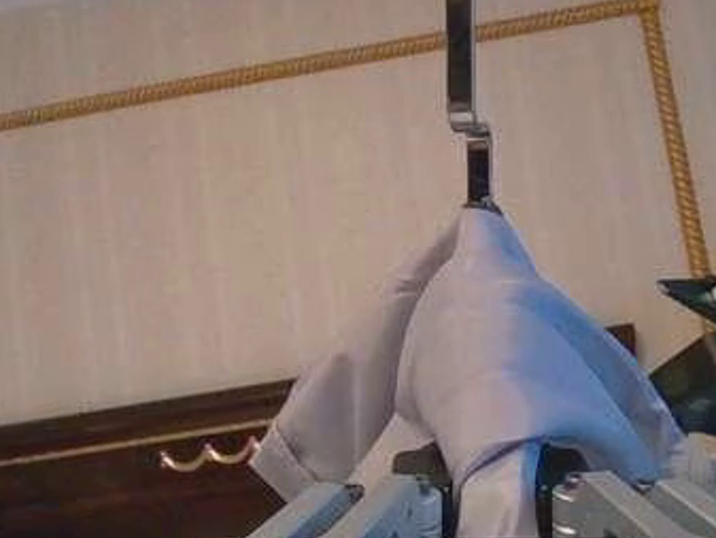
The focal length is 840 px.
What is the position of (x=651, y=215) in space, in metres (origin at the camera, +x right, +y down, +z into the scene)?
(0.704, -0.128, 1.952)

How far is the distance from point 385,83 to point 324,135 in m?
0.202

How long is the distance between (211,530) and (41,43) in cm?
134.1

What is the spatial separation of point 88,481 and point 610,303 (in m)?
1.329

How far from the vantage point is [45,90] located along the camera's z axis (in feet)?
7.477

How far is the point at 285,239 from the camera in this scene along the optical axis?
2.119 m

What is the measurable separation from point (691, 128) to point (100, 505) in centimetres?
169.2

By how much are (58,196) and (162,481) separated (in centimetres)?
78.4

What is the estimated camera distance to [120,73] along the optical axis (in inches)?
88.43

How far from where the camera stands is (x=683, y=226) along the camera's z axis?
1.936 m

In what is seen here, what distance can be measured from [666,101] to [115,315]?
4.819 ft

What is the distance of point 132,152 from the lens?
2217mm

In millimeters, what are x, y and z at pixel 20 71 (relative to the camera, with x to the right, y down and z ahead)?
(-888, -523, 2297)

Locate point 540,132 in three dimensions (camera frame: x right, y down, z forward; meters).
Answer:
(0.451, -0.335, 2.029)

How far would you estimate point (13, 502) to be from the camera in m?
2.103

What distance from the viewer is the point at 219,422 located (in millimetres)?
2037

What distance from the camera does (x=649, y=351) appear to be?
6.310 ft

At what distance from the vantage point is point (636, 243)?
195.2 centimetres
